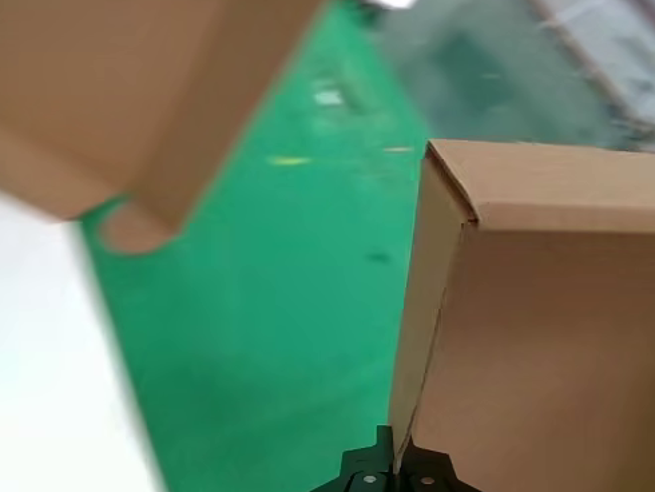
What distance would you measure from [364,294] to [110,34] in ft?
1.027

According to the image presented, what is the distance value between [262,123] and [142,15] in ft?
0.906

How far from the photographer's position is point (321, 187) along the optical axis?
0.578 meters

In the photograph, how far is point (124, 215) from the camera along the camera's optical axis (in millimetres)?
393

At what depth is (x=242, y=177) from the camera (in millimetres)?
508

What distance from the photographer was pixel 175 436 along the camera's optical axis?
323mm

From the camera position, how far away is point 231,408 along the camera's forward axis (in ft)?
1.170

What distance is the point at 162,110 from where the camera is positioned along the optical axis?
0.350 metres

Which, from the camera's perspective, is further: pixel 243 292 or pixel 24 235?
pixel 243 292

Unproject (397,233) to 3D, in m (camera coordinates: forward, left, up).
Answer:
(0.620, -0.084, 0.015)

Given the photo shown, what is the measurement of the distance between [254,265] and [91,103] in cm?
17.4

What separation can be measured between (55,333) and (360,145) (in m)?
0.465

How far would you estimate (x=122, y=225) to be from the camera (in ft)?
1.272

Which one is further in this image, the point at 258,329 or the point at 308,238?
the point at 308,238

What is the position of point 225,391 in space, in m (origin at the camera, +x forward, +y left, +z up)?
(0.361, 0.069, -0.099)

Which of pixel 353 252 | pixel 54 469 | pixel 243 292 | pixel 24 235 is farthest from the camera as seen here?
pixel 353 252

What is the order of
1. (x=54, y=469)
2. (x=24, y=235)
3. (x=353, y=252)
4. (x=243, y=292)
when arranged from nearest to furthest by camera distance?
1. (x=54, y=469)
2. (x=24, y=235)
3. (x=243, y=292)
4. (x=353, y=252)

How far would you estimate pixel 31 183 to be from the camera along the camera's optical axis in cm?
35.9

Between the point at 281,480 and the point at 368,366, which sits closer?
the point at 281,480

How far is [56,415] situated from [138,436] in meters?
0.045

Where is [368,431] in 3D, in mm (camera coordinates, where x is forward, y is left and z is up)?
(417, -33, -148)

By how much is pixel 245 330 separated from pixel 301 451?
0.097 meters

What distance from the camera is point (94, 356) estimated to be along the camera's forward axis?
1.051 ft
